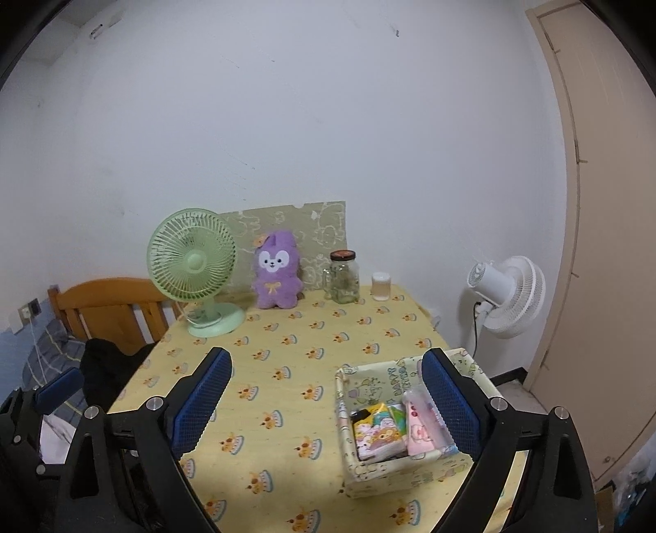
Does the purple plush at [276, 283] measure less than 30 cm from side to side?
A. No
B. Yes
B

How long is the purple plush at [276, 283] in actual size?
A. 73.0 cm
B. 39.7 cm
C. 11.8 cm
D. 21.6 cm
D

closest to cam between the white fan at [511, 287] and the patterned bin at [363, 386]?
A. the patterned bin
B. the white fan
A

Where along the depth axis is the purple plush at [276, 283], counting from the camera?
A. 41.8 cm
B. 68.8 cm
B

